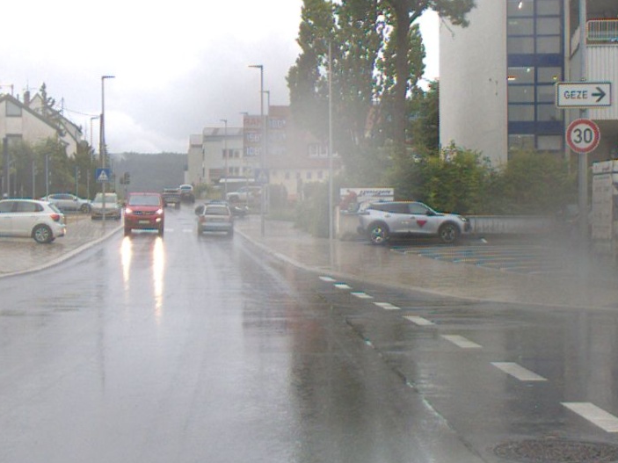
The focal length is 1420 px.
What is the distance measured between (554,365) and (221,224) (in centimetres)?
4332

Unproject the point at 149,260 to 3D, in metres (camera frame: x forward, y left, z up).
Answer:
(68.12, 7.71, -1.33)

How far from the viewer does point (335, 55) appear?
71721mm

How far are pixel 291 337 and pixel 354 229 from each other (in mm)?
12982

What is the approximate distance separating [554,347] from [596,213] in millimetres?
3285

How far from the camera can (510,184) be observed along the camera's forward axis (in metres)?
58.2

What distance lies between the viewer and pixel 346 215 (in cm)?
5847

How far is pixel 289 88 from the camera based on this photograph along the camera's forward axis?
7243 cm

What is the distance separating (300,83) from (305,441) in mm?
62752

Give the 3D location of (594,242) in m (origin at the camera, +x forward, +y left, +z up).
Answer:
(27.73, -5.55, -0.19)

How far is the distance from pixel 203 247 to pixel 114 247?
522 inches

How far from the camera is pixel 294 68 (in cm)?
7263

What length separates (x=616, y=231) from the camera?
85.4ft

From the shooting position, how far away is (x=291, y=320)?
69.9 metres

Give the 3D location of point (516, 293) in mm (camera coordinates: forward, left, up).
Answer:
(25501, -3716, -1059)

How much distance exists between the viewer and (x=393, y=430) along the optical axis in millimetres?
9500

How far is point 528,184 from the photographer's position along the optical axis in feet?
191
